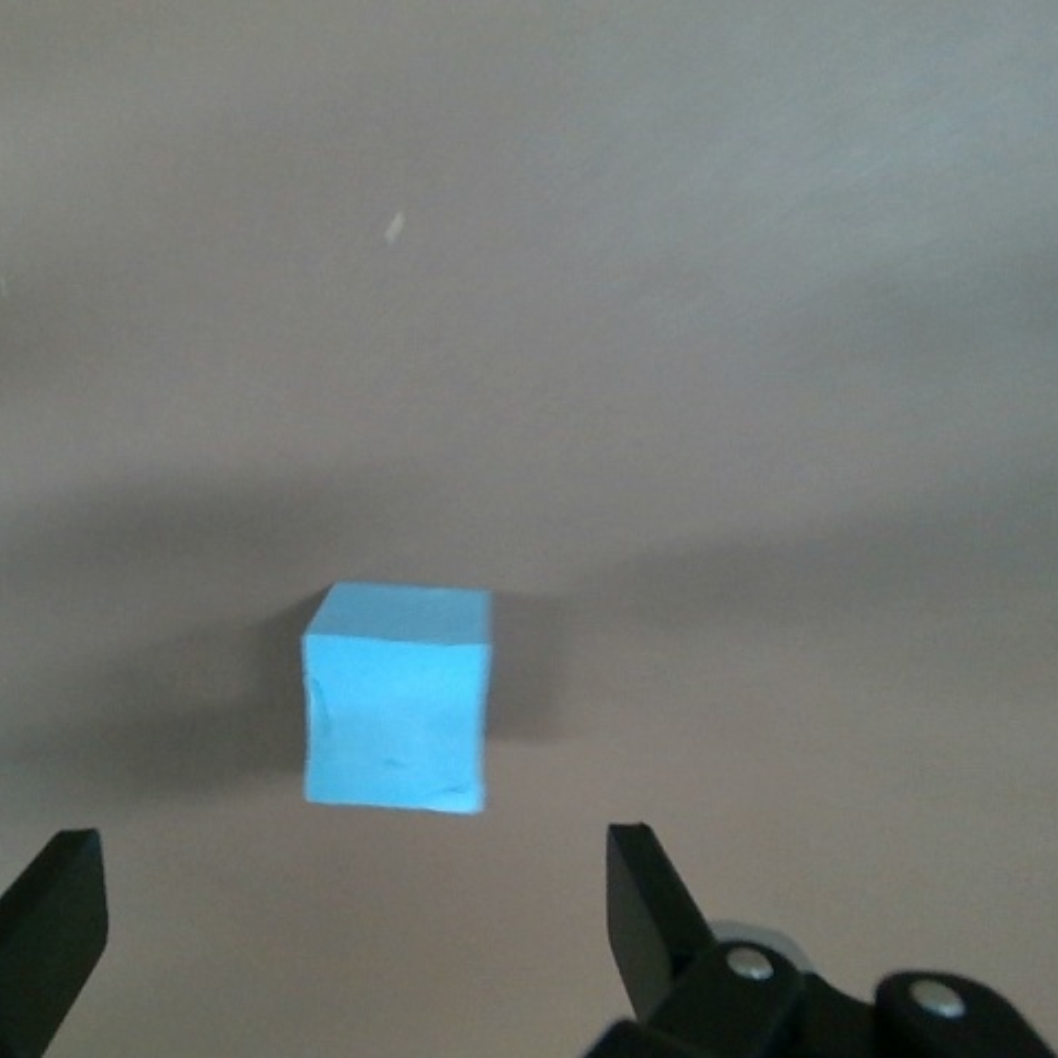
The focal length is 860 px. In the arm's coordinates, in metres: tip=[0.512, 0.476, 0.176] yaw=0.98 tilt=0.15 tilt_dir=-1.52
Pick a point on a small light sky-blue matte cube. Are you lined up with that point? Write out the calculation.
Small light sky-blue matte cube: at (395, 651)
Going straight down, the gripper lands at: (416, 654)
Gap right in the image ≈ -0.006 m
Gap up in the image ≈ 0.001 m
Image right, in the arm's axes = (cos(yaw), sin(yaw)) = (cos(0.98), sin(0.98)) = (0.557, 0.830)
Image up, in the arm's axes = (-sin(yaw), cos(yaw)) = (-0.830, 0.557)
Move = gap right · image right + gap up · image up = -0.006 · (0.557, 0.830) + 0.001 · (-0.830, 0.557) = (-0.004, -0.004) m
Target = tip + move = (0.512, 0.476) + (-0.004, -0.004) = (0.508, 0.472) m
Length of the move = √((-0.004)² + (-0.004)²) = 0.006 m
Lined up (within 0.02 m)? 0.006 < 0.02, so yes
